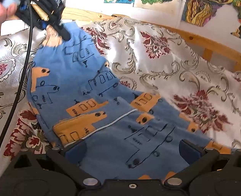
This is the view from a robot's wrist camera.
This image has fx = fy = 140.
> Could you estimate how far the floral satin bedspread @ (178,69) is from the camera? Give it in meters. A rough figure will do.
0.42 m
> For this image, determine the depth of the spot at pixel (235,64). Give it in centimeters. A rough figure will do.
55 cm
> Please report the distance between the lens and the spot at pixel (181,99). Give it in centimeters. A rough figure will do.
34 cm
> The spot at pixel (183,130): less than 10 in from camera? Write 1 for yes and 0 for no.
1
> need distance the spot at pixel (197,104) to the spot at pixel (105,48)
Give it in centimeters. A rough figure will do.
31 cm
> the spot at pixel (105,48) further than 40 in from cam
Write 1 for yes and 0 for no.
0
